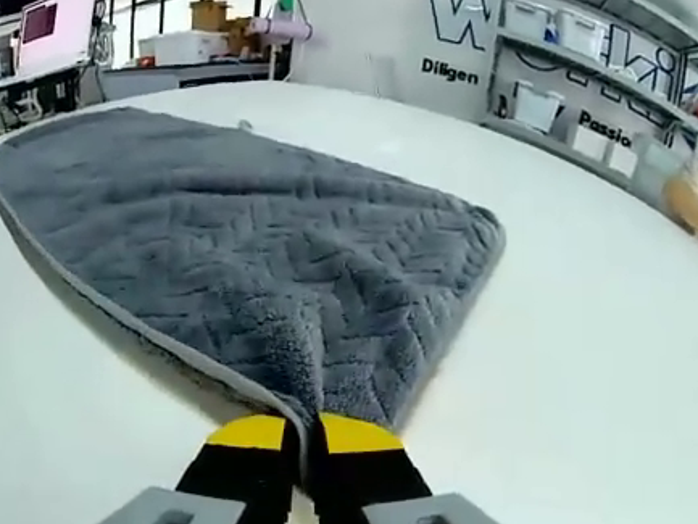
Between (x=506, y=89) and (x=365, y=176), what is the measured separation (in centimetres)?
246.9

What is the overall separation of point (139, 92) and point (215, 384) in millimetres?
2773

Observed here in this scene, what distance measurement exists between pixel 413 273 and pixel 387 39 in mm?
2750

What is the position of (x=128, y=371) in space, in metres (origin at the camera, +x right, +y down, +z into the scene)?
(-0.097, 0.051, 0.124)

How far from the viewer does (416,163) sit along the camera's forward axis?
0.439 metres

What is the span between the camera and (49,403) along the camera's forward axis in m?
0.096

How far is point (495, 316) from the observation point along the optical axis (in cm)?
20.2

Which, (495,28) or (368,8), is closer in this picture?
(495,28)

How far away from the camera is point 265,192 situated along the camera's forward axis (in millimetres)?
269

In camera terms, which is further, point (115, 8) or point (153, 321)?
point (115, 8)

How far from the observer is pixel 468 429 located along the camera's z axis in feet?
0.440

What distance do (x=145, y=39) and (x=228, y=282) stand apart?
2.908 metres

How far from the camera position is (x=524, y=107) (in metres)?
1.795

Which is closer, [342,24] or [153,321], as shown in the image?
[153,321]

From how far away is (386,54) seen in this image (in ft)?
7.725

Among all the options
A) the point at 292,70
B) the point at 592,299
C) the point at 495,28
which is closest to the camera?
the point at 592,299

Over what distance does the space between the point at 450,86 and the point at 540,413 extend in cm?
271.2

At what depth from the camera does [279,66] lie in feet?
8.088

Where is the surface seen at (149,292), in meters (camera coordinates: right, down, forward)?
(-0.102, 0.017, 0.153)

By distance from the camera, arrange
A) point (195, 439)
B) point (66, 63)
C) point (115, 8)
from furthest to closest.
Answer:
point (115, 8) > point (66, 63) > point (195, 439)

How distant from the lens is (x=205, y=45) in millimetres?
1873

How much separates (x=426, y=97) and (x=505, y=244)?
8.438ft

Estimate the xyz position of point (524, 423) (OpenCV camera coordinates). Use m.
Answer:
(0.089, 0.079, 0.139)
